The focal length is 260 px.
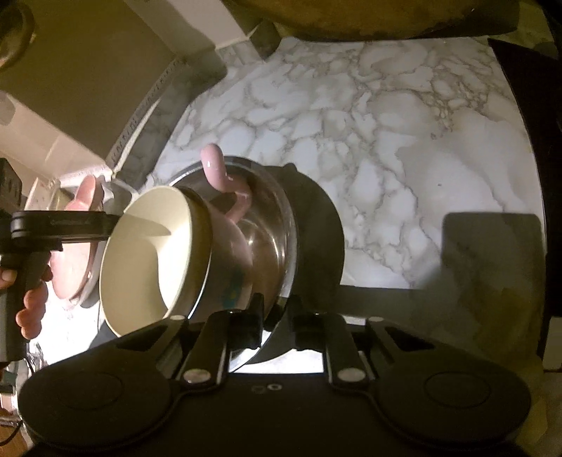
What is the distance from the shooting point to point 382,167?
0.695 ft

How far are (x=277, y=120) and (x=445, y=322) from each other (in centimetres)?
26.8

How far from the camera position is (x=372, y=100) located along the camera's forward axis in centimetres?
24.1

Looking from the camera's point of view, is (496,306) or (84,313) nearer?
(496,306)

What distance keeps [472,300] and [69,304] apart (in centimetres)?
52.0

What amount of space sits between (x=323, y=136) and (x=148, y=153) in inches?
10.63

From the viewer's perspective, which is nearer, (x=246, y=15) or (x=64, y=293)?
(x=246, y=15)

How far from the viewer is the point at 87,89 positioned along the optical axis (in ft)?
0.824

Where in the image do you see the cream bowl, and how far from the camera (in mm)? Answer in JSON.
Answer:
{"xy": [148, 257], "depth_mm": 182}

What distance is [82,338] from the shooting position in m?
0.330

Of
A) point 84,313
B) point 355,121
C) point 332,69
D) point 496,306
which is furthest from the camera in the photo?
point 84,313

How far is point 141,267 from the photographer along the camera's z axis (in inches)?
7.05

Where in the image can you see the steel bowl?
[270, 225]

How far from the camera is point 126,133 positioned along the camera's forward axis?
0.327 meters

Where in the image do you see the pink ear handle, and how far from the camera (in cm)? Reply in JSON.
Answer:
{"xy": [218, 169], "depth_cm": 15.8}

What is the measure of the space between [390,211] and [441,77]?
191 mm

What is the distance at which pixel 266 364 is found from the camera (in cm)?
18.2

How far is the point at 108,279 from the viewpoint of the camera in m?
0.163

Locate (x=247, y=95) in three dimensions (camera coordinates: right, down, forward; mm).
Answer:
(-42, -204, 334)

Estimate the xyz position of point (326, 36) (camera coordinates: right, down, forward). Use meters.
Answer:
(0.072, -0.291, 0.290)
